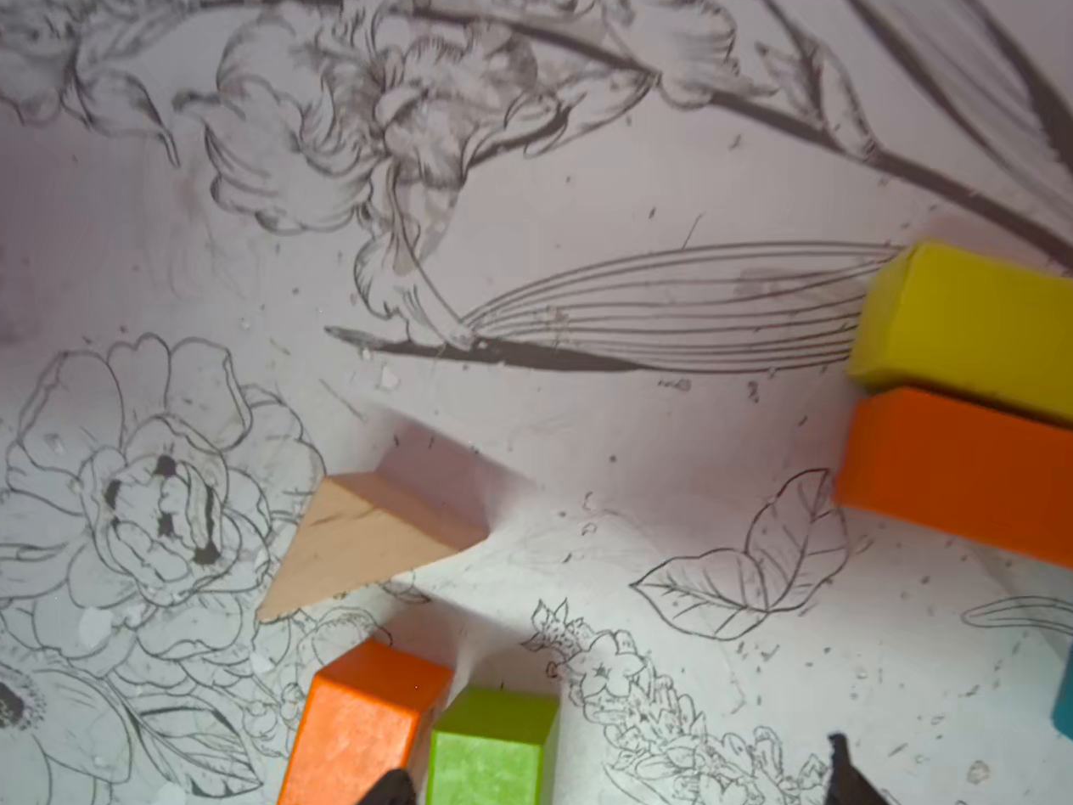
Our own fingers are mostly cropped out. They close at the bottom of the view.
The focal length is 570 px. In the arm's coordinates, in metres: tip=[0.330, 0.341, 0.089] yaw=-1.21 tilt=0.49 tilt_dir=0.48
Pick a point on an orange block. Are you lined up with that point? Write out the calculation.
Orange block: pixel (997, 478)
Where the gripper would land: (635, 664)
Gap right in the image ≈ 0.089 m
Gap up in the image ≈ 0.052 m
Image right, in the arm's axes = (cos(yaw), sin(yaw)) = (cos(-1.21), sin(-1.21)) = (0.353, -0.936)
Image up, in the arm's axes = (-sin(yaw), cos(yaw)) = (0.936, 0.353)
Move = gap right × image right + gap up × image up = 0.089 × (0.353, -0.936) + 0.052 × (0.936, 0.353) = (0.080, -0.065) m
New position = tip + move = (0.330, 0.341) + (0.080, -0.065) = (0.410, 0.276) m
Length of the move = √(0.080² + (-0.065)²) = 0.103 m
Lined up (within 0.02 m)? 0.103 ≥ 0.02, so no
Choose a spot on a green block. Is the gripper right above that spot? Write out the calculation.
Green block: pixel (492, 751)
Where the gripper would land: (635, 664)
Gap right in the image ≈ -0.035 m
Gap up in the image ≈ -0.014 m
Image right, in the arm's axes = (cos(yaw), sin(yaw)) = (cos(-1.21), sin(-1.21)) = (0.353, -0.936)
Image up, in the arm's axes = (-sin(yaw), cos(yaw)) = (0.936, 0.353)
Move = gap right × image right + gap up × image up = -0.035 × (0.353, -0.936) + (-0.014) × (0.936, 0.353) = (-0.025, 0.028) m
New position = tip + move = (0.330, 0.341) + (-0.025, 0.028) = (0.305, 0.369) m
Length of the move = √((-0.025)² + 0.028²) = 0.038 m
Lined up (within 0.02 m)? 0.038 ≥ 0.02, so no
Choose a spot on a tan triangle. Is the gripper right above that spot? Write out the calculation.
Tan triangle: pixel (368, 531)
Where the gripper would land: (635, 664)
Gap right in the image ≈ -0.067 m
Gap up in the image ≈ 0.037 m
Image right, in the arm's axes = (cos(yaw), sin(yaw)) = (cos(-1.21), sin(-1.21)) = (0.353, -0.936)
Image up, in the arm's axes = (-sin(yaw), cos(yaw)) = (0.936, 0.353)
Move = gap right × image right + gap up × image up = -0.067 × (0.353, -0.936) + 0.037 × (0.936, 0.353) = (0.011, 0.076) m
New position = tip + move = (0.330, 0.341) + (0.011, 0.076) = (0.341, 0.417) m
Length of the move = √(0.011² + 0.076²) = 0.077 m
Lined up (within 0.02 m)? 0.077 ≥ 0.02, so no
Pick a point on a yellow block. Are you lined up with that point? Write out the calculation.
Yellow block: pixel (997, 333)
Where the gripper would land: (635, 664)
Gap right in the image ≈ 0.088 m
Gap up in the image ≈ 0.084 m
Image right, in the arm's axes = (cos(yaw), sin(yaw)) = (cos(-1.21), sin(-1.21)) = (0.353, -0.936)
Image up, in the arm's axes = (-sin(yaw), cos(yaw)) = (0.936, 0.353)
Move = gap right × image right + gap up × image up = 0.088 × (0.353, -0.936) + 0.084 × (0.936, 0.353) = (0.110, -0.053) m
New position = tip + move = (0.330, 0.341) + (0.110, -0.053) = (0.440, 0.288) m
Length of the move = √(0.110² + (-0.053)²) = 0.122 m
Lined up (within 0.02 m)? 0.122 ≥ 0.02, so no
